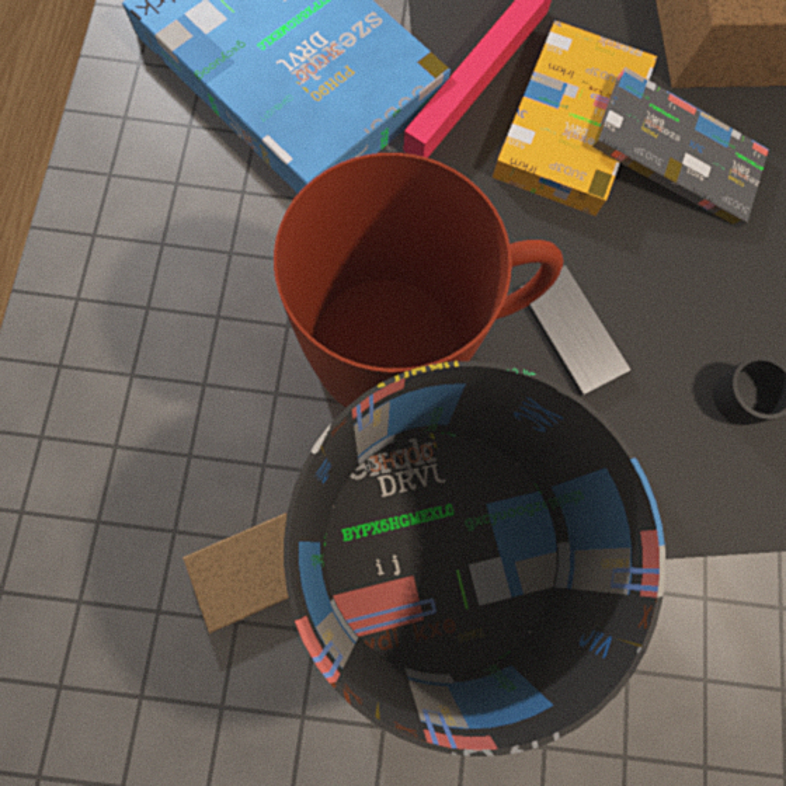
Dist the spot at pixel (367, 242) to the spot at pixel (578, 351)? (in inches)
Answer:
5.3 inches
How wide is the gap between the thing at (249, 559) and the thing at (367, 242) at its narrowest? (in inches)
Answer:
2.5 inches
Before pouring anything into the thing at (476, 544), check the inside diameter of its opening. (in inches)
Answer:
5.1 inches
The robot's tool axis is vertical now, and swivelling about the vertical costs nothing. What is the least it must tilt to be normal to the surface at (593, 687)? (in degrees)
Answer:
87 deg
